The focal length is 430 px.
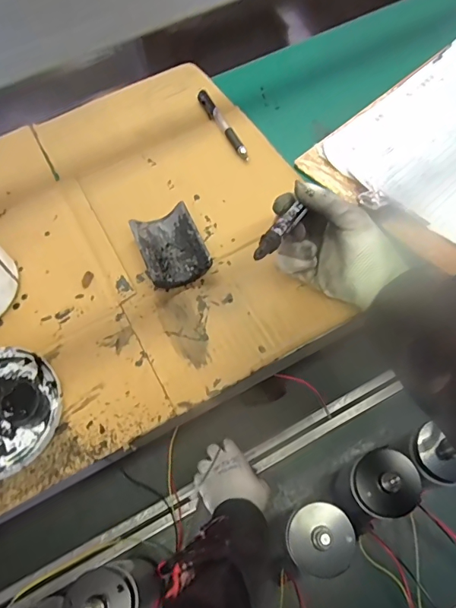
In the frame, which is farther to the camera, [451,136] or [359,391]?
[359,391]

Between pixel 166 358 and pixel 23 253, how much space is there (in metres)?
0.214

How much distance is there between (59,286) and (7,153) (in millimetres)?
223

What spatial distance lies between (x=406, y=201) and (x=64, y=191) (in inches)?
16.03

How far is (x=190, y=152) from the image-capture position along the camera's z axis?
547mm

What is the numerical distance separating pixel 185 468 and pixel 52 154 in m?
0.536

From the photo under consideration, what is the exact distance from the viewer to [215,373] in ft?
1.337

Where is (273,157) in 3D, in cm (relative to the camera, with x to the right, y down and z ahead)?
(5.6, -18.1, 53.7)

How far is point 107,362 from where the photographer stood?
0.418m

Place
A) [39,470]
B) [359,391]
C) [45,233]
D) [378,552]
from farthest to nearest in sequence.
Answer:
[359,391], [378,552], [45,233], [39,470]

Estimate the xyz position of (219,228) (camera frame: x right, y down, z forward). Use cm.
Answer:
(-1.0, -8.5, 48.9)

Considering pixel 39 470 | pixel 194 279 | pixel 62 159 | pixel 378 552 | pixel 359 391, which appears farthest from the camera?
pixel 359 391

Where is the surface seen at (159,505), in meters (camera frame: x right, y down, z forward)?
(-0.116, 0.341, 0.733)

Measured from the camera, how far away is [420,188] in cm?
50.5

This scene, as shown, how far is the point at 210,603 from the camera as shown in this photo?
16.87 inches

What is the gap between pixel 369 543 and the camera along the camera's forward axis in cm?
65.2

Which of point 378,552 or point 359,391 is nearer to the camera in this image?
point 378,552

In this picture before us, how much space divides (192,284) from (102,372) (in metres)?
0.126

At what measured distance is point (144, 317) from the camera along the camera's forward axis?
0.440 m

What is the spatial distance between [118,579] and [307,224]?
1.512 ft

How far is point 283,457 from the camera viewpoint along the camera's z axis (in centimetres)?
75.3

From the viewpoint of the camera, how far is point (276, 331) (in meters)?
0.424

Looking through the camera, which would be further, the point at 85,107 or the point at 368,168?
the point at 85,107
